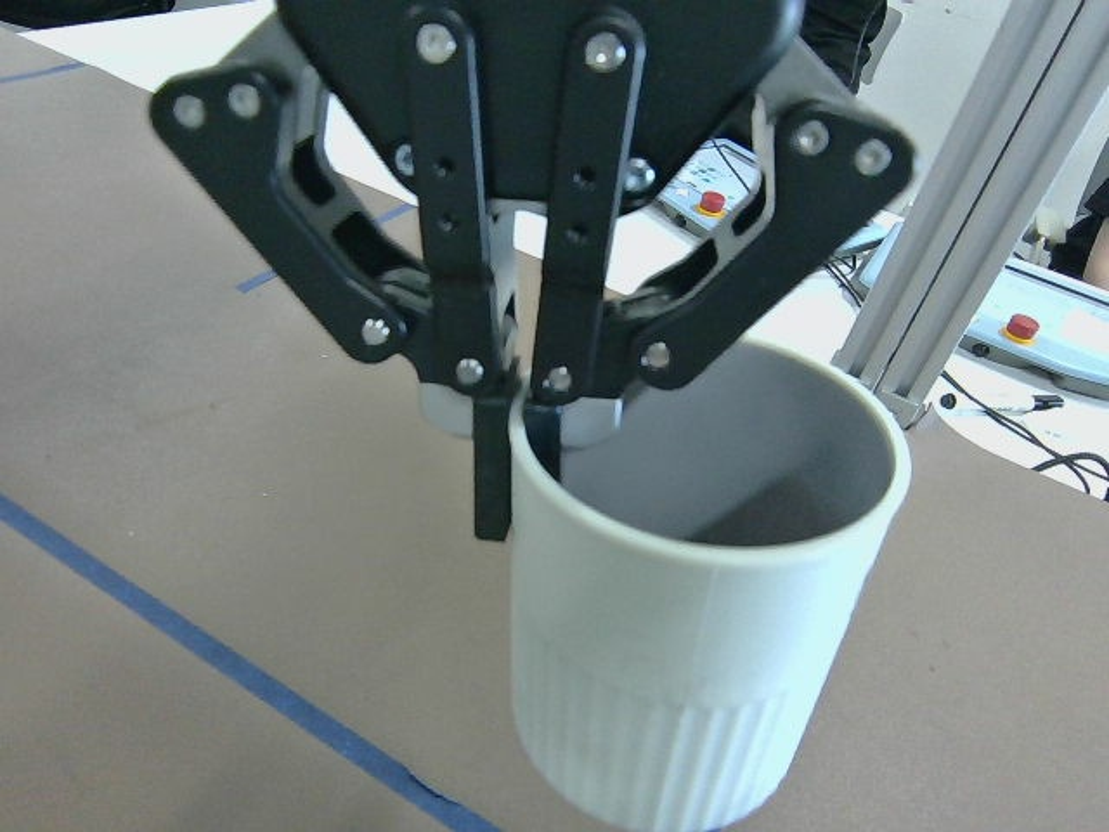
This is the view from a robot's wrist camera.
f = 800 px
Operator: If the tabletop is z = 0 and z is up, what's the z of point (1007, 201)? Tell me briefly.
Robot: Its height is 16.9 centimetres.
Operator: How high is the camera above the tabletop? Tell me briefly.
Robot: It's 30.7 centimetres up.
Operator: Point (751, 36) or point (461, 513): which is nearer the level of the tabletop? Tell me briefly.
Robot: Point (461, 513) is lower.
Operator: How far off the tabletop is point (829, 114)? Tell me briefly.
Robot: Its height is 27.8 centimetres.
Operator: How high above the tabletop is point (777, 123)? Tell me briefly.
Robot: Its height is 27.6 centimetres.
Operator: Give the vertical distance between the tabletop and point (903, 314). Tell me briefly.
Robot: Its height is 8.4 centimetres.
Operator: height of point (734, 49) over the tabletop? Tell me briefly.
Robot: Its height is 28.3 centimetres.
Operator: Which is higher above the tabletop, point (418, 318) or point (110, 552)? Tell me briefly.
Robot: It's point (418, 318).
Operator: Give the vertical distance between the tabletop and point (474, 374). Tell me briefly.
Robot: It's 22.5 centimetres up.
